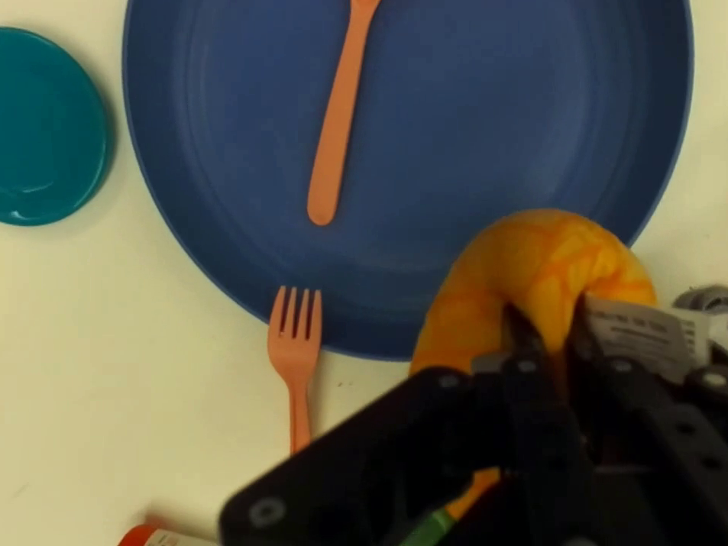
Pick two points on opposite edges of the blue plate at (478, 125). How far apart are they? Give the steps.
Real size ≈ 23.7 cm
Opposite edges: (143, 178), (669, 178)
Size in the image = 669 − 143 = 526 px
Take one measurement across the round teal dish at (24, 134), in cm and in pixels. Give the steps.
Real size ≈ 9.8 cm
Opposite edges: (29, 31), (29, 226)
Size in the image = 226 − 31 = 195 px
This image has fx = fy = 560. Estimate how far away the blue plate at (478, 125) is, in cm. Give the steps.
Depth = focal length × real size / size in the image = 560 × 23.7 / 526 = 25.2 cm
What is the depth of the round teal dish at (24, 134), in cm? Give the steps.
Depth = focal length × real size / size in the image = 560 × 9.8 / 195 = 28.1 cm
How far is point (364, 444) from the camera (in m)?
0.100
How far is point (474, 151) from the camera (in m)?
0.275
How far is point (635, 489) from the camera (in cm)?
9.2
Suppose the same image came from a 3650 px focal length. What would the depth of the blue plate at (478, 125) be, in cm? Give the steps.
Depth = focal length × real size / size in the image = 3650 × 23.7 / 526 = 164.5 cm
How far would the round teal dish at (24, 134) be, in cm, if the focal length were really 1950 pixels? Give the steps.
Depth = focal length × real size / size in the image = 1950 × 9.8 / 195 = 98.0 cm
